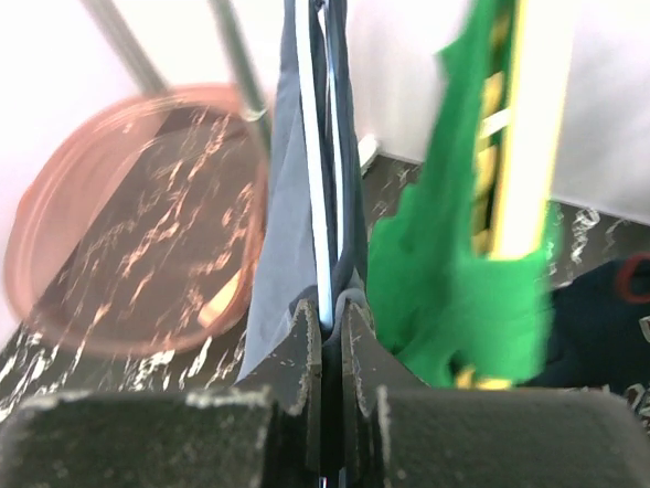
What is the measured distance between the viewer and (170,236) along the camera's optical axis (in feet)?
2.24

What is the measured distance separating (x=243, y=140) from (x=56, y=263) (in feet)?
1.14

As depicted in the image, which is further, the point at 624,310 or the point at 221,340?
the point at 221,340

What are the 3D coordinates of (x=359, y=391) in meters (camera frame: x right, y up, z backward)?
(0.006, -0.026, -0.076)

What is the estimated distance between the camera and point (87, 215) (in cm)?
70.8

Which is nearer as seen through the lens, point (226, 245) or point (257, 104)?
point (257, 104)

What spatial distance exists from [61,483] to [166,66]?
2.652 ft

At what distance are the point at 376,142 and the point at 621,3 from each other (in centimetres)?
36.7

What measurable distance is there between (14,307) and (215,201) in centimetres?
30.2

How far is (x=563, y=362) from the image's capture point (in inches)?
18.38

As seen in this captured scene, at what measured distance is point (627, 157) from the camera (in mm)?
515

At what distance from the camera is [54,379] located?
0.60m

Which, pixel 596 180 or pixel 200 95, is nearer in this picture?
pixel 596 180

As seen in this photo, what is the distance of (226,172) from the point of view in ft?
2.38

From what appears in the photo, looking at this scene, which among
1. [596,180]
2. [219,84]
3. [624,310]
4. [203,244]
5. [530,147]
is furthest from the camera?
[219,84]

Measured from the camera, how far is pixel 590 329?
1.459 ft

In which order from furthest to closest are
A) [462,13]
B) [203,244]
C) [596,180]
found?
[203,244]
[596,180]
[462,13]

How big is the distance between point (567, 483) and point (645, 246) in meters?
0.69

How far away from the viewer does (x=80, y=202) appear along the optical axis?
27.14 inches

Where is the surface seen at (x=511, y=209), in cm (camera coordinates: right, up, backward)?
(6.3, 1.2, -14.3)

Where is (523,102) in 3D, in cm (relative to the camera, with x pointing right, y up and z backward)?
(6.4, 4.6, -13.8)

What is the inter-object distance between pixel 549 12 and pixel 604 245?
55.5cm

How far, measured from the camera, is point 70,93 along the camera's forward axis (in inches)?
25.44
